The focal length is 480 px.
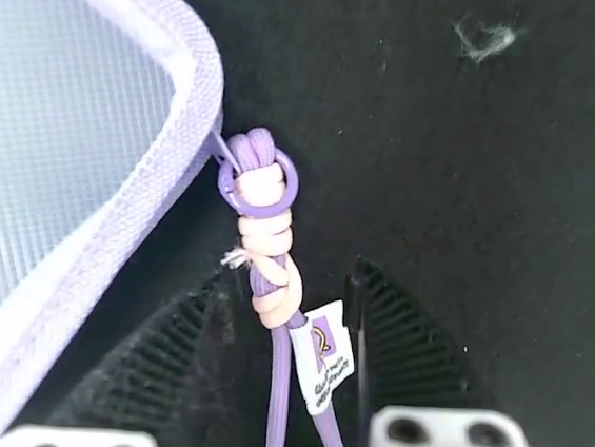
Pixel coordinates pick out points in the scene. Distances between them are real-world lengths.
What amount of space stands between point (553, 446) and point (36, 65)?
0.251 m

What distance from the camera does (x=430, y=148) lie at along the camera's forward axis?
167 mm

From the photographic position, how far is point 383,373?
9.6 cm

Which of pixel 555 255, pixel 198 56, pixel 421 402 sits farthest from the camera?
pixel 555 255

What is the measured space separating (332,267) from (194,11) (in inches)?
3.60

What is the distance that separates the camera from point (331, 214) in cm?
16.1

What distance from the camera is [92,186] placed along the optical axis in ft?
0.446

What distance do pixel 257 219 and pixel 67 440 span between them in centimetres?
7.1

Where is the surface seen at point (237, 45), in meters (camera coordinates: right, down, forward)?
(-0.018, -0.052, 0.140)

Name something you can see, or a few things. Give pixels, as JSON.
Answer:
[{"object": "purple zipper cord", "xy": [265, 254]}]

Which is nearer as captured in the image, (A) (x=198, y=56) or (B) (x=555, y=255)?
(A) (x=198, y=56)

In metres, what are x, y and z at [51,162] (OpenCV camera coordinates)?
(-0.069, -0.017, 0.131)

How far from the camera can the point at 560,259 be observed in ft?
0.648

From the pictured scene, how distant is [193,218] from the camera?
14.7 centimetres

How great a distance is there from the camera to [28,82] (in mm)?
126

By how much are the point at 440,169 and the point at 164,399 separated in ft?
0.395

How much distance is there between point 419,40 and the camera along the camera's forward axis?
0.157 meters

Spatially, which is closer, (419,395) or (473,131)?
(419,395)
